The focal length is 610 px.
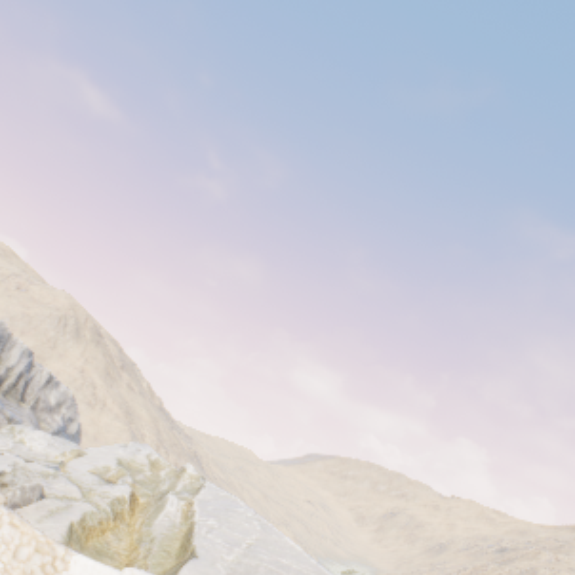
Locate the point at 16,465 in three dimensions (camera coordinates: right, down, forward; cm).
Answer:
(-841, 579, 1962)

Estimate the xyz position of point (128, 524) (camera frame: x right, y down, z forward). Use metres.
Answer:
(-5.24, 8.11, 20.25)

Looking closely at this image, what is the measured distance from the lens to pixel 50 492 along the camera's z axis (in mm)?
21087

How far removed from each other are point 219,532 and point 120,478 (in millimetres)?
6792

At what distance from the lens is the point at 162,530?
19.2 metres

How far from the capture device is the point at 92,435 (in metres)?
71.6

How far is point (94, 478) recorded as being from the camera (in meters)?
23.6

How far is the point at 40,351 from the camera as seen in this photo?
268 feet

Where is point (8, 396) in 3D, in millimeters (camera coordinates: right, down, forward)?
(-17502, 7410, 40407)

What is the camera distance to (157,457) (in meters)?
28.7

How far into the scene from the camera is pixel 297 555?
17504 mm

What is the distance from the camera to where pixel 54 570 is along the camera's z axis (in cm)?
1340

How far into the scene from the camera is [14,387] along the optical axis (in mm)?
41291

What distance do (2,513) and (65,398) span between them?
107 ft
